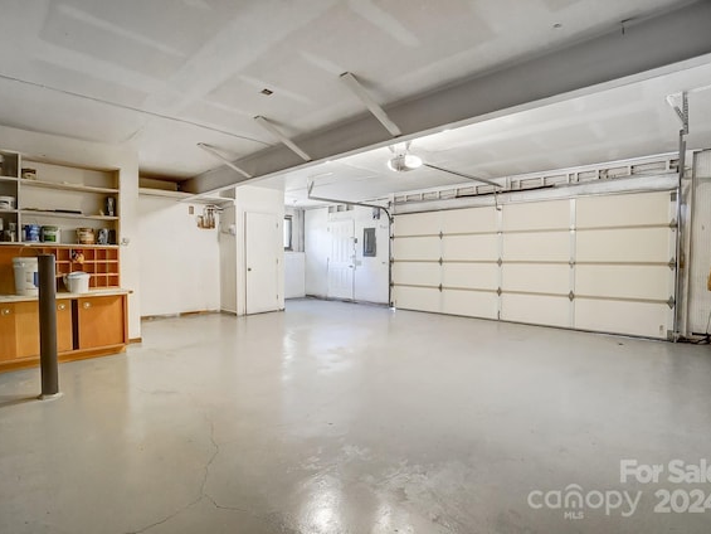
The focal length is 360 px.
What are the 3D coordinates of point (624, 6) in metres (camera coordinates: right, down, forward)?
(1.50, -1.45, 2.02)

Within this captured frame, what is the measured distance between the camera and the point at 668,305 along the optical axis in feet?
17.8

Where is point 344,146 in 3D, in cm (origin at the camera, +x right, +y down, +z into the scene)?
(-12, -124, 367)

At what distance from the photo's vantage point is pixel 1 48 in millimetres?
2441

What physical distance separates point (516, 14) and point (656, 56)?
0.81m

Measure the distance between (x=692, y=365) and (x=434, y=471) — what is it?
13.2 feet

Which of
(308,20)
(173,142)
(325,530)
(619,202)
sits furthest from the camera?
(619,202)

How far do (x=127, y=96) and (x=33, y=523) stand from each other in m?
3.23

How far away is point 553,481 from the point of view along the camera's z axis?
203cm

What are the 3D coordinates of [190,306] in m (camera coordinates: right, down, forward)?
(-3.50, 0.84, 7.45)

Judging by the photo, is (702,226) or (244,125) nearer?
(244,125)

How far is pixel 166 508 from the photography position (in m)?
1.75

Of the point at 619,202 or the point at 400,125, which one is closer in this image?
the point at 400,125

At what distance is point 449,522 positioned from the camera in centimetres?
170

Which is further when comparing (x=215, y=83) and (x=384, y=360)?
(x=384, y=360)

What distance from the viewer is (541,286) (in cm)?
660

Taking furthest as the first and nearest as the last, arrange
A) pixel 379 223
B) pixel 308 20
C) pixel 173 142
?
pixel 379 223 → pixel 173 142 → pixel 308 20

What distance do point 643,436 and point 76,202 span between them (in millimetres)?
6437

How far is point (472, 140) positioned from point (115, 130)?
4372 millimetres

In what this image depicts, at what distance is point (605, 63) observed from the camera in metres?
2.21

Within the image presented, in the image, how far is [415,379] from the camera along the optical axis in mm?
3671

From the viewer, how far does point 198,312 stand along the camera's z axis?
7.59 meters

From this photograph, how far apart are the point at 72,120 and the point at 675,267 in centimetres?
810
